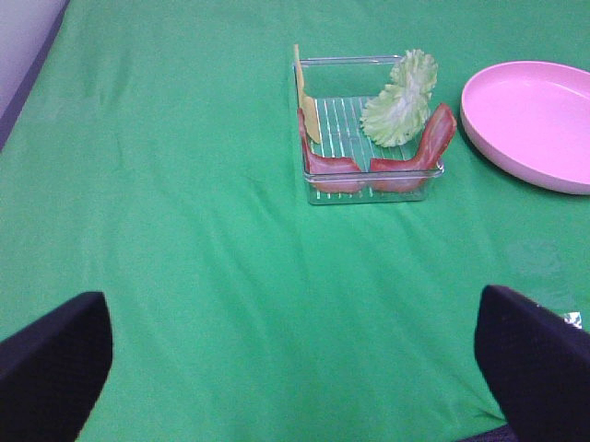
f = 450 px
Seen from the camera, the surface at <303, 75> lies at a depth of 0.554 m.
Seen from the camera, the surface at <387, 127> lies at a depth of 0.507 m.
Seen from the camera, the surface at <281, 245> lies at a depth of 0.429 m.
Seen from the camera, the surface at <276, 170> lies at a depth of 0.491 m.
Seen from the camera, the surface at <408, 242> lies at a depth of 0.433 m.
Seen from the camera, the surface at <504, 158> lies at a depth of 0.472 m.
